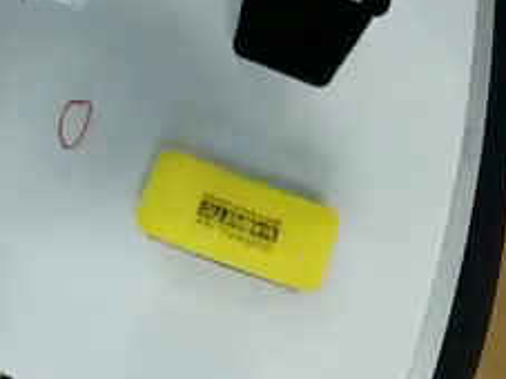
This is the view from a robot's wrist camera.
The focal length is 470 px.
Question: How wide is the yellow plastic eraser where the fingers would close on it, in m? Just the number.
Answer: 0.049

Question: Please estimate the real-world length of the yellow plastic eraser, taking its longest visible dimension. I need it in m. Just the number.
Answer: 0.110

